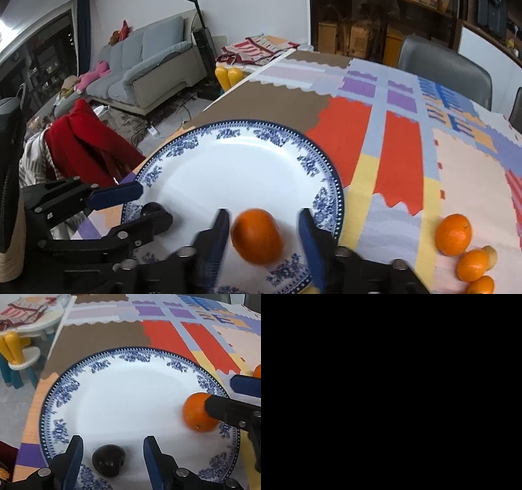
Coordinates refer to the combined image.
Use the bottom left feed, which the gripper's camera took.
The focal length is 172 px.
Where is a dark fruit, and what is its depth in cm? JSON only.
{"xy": [109, 460], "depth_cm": 12.7}
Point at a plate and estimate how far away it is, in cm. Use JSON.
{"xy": [132, 386], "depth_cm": 20.8}
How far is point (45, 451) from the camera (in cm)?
14.1
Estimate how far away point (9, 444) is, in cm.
93.3
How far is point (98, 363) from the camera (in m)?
0.228
